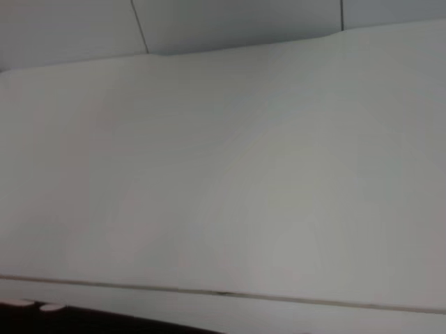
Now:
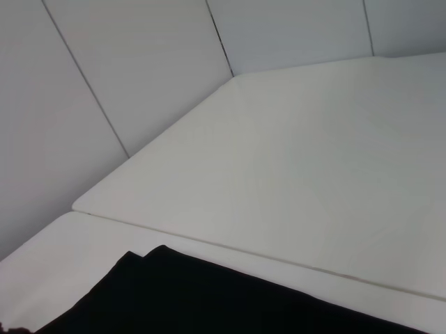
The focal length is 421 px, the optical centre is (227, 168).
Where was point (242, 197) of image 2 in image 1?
out of view
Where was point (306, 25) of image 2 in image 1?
[74, 17]
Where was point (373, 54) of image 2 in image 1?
[147, 51]
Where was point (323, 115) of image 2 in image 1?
[94, 113]
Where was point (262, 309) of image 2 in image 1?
out of view
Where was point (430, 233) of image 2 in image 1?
[186, 225]
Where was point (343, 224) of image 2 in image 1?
[104, 228]
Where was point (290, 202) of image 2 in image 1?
[48, 211]
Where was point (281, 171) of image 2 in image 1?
[41, 177]
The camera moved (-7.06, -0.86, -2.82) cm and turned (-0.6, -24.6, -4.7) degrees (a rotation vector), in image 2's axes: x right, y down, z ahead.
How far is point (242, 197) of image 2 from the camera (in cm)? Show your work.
Same point in image 1: out of view, so can't triangulate
Estimated depth ≈ 61.7 cm
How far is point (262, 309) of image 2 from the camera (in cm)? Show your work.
Same point in image 1: out of view, so can't triangulate
Estimated depth ≈ 42.4 cm
